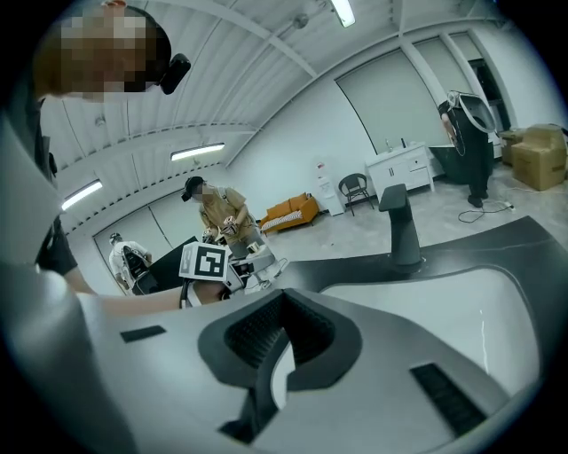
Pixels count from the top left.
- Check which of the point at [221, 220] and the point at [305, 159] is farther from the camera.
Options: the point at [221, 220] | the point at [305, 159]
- the point at [305, 159]
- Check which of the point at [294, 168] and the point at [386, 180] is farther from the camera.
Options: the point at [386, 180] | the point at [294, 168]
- the point at [294, 168]
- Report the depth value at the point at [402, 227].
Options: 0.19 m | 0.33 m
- 0.19 m
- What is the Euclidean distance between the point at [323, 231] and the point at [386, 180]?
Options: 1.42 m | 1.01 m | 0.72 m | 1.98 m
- 1.42 m
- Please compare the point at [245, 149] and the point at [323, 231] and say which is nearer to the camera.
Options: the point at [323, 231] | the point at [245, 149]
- the point at [323, 231]
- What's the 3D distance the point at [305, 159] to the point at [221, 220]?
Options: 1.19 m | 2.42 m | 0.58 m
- 2.42 m
